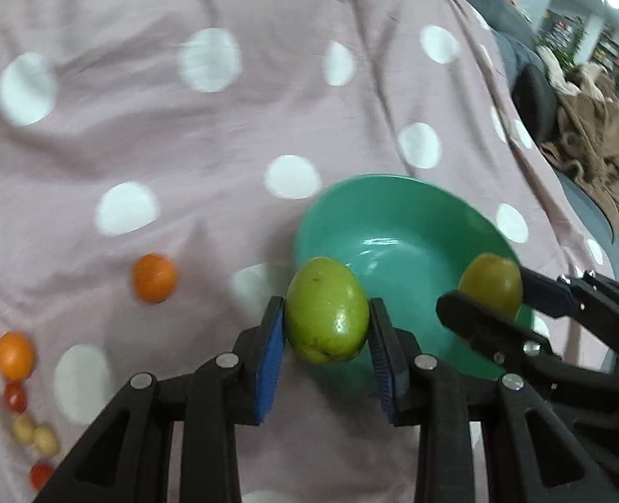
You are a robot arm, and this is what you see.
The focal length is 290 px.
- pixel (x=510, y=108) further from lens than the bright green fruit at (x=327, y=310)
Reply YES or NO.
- YES
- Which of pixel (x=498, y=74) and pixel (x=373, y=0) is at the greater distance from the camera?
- pixel (x=498, y=74)
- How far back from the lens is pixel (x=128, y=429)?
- 5.0 cm
